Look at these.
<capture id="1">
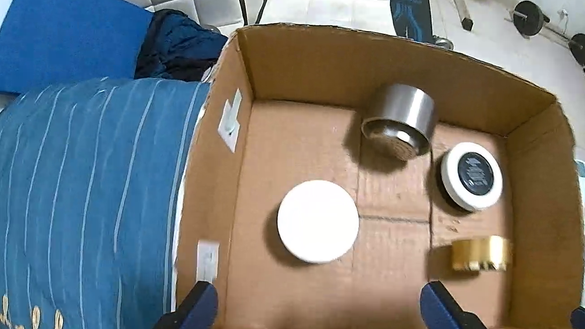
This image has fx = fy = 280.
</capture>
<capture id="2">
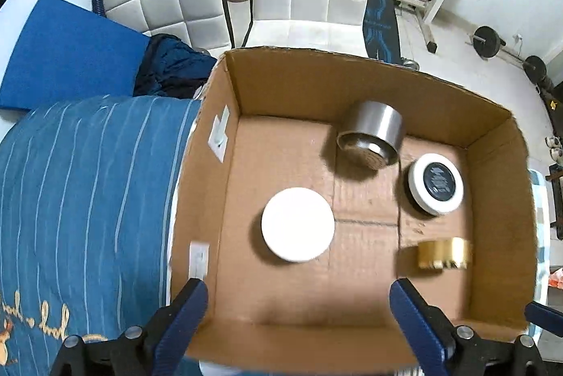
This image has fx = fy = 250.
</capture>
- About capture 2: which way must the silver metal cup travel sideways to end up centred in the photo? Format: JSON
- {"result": "left"}
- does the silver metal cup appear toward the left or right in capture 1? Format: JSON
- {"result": "right"}
